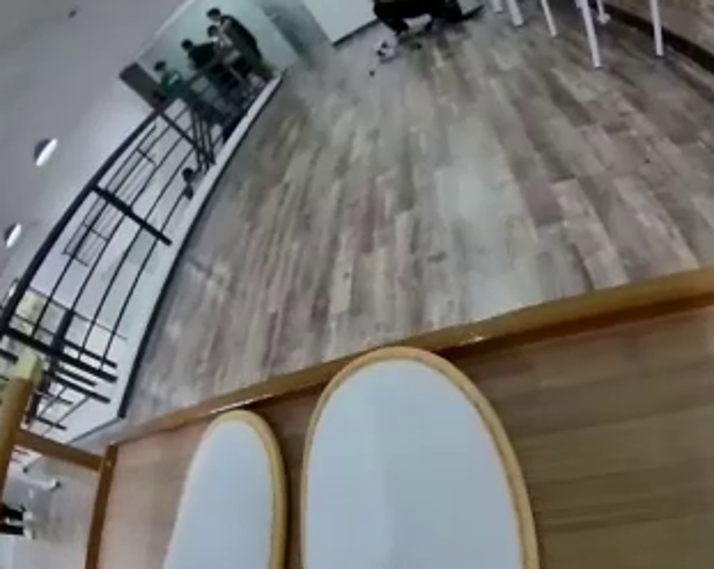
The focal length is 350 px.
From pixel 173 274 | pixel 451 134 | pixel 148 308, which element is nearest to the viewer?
pixel 451 134

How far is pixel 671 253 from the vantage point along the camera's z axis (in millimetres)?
758

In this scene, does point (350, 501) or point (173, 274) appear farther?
point (173, 274)

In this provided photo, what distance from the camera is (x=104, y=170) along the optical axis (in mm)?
2872

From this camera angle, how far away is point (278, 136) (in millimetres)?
3547

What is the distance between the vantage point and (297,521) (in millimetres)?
149

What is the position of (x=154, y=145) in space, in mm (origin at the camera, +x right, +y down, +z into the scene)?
(-2122, -1591, 3671)

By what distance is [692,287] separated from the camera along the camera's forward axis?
114mm

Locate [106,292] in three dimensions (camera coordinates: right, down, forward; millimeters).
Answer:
(-2005, -61, 2611)

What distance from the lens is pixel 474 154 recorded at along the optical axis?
1.511 meters

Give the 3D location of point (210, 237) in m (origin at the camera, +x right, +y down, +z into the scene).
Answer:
(-1.180, -0.420, 2.879)

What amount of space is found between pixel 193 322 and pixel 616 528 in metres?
2.322

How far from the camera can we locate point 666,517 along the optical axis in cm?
7.5

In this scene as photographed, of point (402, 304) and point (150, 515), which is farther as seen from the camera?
point (402, 304)

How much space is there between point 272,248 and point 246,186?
133.3 centimetres

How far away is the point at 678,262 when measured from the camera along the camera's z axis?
28.77 inches

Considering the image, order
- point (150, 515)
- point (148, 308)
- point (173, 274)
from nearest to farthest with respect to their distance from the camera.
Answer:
1. point (150, 515)
2. point (148, 308)
3. point (173, 274)

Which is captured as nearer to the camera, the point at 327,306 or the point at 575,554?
the point at 575,554

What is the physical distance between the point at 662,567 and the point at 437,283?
1095 millimetres

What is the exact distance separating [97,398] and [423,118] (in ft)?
9.070

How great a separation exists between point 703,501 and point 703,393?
4.3cm

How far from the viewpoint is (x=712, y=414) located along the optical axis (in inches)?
3.42

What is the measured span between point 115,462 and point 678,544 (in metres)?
0.477
